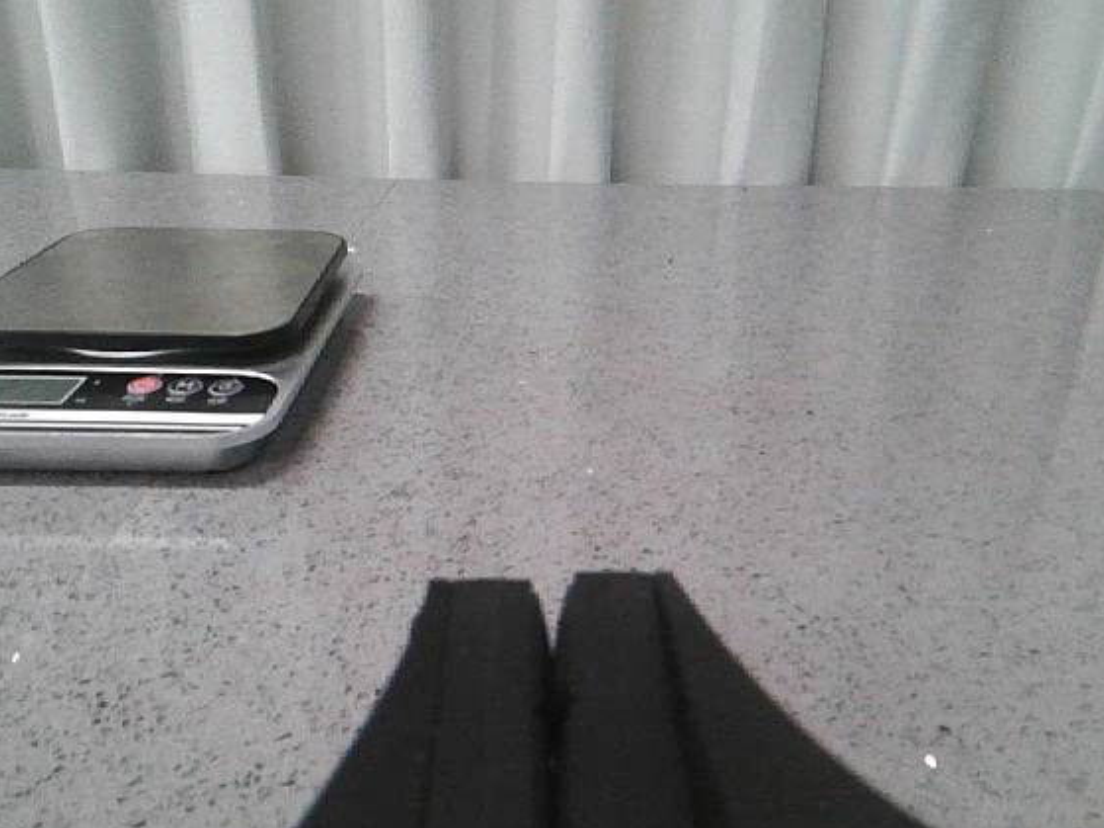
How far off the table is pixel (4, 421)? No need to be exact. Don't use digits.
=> two centimetres
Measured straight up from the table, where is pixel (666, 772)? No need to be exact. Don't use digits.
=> eleven centimetres
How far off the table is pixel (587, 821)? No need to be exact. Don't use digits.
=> eleven centimetres
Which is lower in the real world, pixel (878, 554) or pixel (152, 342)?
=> pixel (878, 554)
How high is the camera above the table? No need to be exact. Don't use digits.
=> seventeen centimetres
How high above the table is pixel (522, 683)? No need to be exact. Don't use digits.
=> eleven centimetres
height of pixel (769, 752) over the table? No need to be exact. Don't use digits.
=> eleven centimetres
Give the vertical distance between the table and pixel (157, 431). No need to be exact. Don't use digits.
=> two centimetres
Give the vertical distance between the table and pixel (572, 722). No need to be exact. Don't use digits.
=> eleven centimetres
